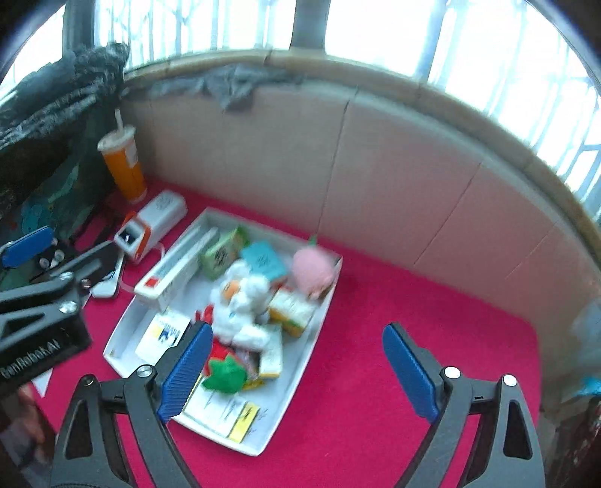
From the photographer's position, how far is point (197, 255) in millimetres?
321

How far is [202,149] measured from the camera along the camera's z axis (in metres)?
0.38

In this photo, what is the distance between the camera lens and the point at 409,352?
3.20 inches

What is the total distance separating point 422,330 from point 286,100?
414 mm

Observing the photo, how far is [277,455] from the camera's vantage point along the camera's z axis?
8.42 inches

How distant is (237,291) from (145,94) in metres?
0.44

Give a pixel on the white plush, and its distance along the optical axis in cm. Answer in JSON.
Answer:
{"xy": [244, 300], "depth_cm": 26.1}

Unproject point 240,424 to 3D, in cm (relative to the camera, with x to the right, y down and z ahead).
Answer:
(-6.7, 19.7, 21.8)

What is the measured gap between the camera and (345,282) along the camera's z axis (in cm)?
38.1

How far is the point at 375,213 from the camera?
356 millimetres

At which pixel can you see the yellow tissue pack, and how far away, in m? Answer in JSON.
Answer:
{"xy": [291, 308], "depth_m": 0.262}

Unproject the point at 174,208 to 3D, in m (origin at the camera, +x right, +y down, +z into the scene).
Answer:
(-0.231, -0.095, 0.386)

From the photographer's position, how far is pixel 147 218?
361 millimetres

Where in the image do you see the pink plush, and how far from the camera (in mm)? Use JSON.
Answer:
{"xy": [314, 270], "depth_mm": 329}

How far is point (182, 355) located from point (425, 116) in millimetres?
383

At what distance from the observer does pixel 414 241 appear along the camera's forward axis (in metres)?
0.36

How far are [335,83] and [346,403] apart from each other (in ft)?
1.55

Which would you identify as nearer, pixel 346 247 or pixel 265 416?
pixel 265 416

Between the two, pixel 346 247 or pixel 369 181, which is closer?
pixel 369 181
